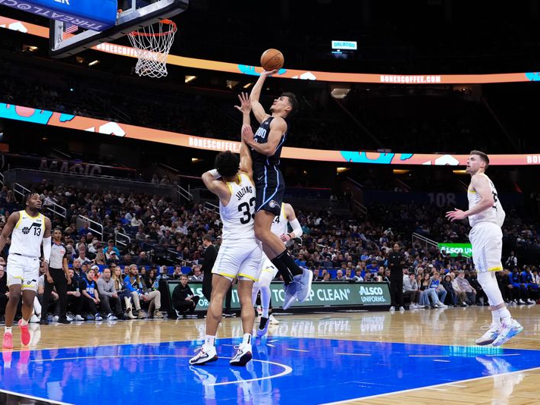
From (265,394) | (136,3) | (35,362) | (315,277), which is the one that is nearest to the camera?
(265,394)

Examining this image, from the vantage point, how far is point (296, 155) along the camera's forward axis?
37.1 meters

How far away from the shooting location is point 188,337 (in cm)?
915

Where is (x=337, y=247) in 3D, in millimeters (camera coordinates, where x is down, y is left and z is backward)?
(1788, -2658, -25512)

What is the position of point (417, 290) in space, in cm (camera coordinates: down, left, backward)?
(282, -471, -2060)

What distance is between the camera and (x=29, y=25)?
2956 cm

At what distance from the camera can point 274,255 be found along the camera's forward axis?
22.0 ft

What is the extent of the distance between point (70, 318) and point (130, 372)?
840 centimetres

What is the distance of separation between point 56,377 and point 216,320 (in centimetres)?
149

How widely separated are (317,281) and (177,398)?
13.2 m

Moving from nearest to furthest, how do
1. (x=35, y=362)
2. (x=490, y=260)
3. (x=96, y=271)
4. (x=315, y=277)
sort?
(x=35, y=362)
(x=490, y=260)
(x=96, y=271)
(x=315, y=277)

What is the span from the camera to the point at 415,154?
127ft

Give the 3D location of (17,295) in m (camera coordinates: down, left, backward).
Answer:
(1.15, 3.12, -7.86)

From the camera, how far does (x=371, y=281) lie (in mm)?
18970

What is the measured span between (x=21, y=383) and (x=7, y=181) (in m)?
23.3

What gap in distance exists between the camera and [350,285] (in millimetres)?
18159

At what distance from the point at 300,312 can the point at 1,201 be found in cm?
1133

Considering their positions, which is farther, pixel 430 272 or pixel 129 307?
pixel 430 272

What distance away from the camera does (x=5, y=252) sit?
47.9 feet

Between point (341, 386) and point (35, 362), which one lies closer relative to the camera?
point (341, 386)

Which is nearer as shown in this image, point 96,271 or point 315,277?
point 96,271

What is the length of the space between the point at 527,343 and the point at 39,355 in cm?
593

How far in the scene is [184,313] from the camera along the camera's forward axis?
14277mm
